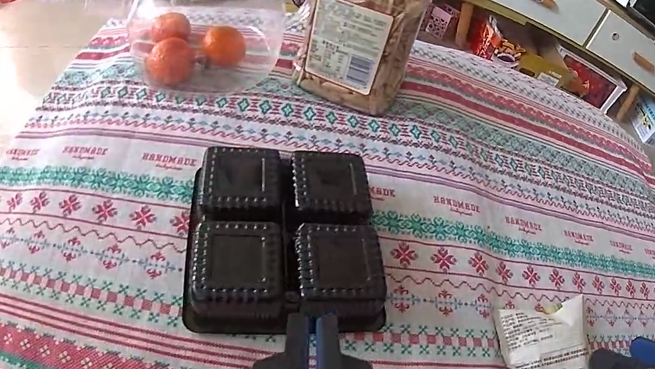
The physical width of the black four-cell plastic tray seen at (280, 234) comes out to 10.2 centimeters.
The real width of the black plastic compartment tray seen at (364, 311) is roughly 10.3 centimeters.
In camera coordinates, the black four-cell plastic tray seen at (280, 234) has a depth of 20.5 centimeters.
